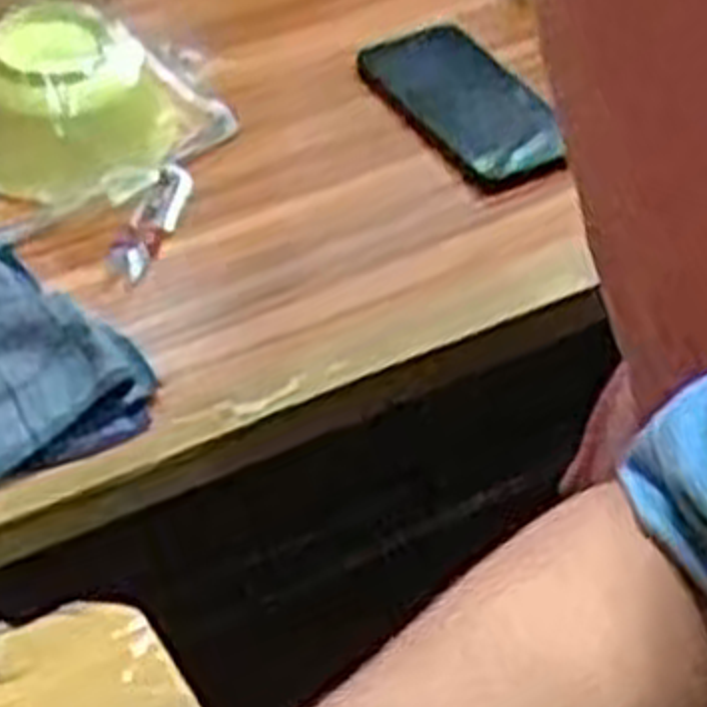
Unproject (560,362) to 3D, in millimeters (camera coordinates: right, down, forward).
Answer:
(118, 5, 880)

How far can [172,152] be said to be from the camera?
3.176ft

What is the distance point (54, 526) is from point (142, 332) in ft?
0.414

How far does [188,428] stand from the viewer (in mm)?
805

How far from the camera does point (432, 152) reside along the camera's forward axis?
99.5 cm

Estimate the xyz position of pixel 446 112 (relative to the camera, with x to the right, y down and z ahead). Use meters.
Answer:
(0.061, -0.158, 1.018)

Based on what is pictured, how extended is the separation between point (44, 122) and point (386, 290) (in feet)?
0.735

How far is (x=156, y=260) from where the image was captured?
0.901m

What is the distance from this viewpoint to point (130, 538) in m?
0.805

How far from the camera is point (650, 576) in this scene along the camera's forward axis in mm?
374

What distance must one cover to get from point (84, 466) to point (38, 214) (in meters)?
0.204

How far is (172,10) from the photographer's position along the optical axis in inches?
43.71

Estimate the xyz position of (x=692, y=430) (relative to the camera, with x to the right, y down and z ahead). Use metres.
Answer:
(0.089, 0.020, 0.401)

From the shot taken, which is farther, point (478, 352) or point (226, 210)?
point (226, 210)

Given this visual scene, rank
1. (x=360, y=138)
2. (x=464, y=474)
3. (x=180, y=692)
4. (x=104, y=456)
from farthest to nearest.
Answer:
(x=360, y=138) > (x=464, y=474) > (x=104, y=456) > (x=180, y=692)

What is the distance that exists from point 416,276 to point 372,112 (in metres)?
0.178

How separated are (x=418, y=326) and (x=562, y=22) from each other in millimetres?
291

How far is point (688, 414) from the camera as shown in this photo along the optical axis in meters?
0.410

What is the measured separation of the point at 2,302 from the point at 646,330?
0.364 metres

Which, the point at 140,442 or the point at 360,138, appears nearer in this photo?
the point at 140,442

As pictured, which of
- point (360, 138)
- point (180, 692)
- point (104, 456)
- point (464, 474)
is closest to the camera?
point (180, 692)

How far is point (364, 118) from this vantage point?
101.5cm

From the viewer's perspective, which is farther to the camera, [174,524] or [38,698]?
[174,524]
